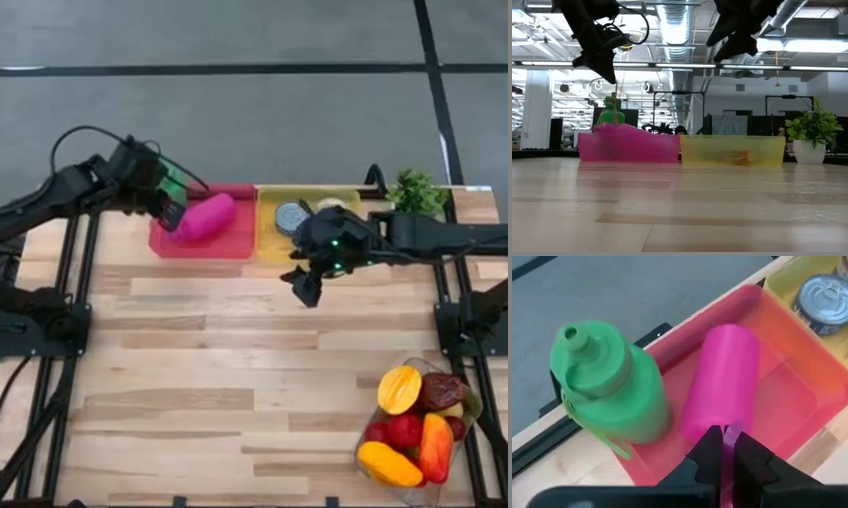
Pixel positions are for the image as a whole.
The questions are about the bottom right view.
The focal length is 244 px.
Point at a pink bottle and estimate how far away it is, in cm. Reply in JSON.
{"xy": [722, 379], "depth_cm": 25.0}
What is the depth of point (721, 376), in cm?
25.1
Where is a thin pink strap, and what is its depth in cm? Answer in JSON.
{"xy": [728, 437], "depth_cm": 9.2}
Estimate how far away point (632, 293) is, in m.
1.487
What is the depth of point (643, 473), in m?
0.281
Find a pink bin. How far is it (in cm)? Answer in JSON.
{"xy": [813, 369], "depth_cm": 31.4}
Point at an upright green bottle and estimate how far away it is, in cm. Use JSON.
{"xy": [607, 379], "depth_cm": 13.9}
